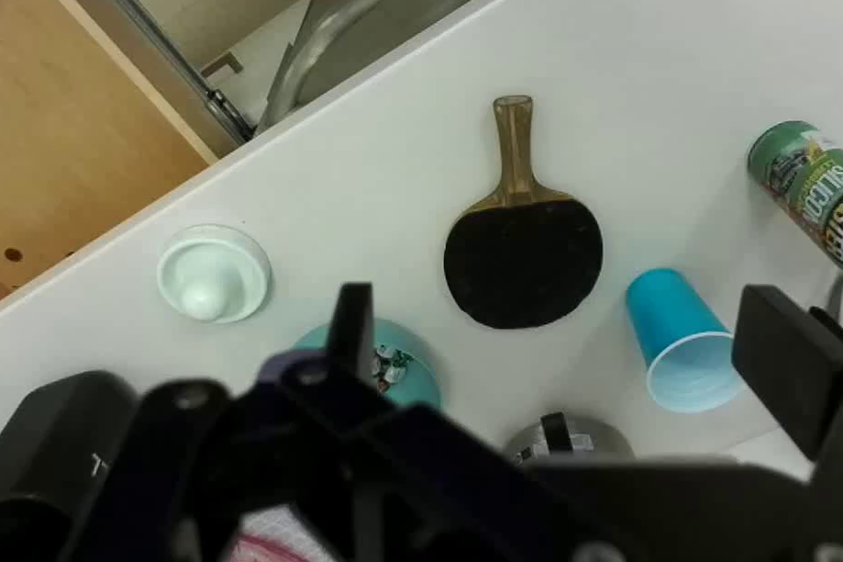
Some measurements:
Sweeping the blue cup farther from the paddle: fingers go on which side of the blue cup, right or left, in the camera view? left
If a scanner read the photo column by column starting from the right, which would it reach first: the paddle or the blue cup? the blue cup
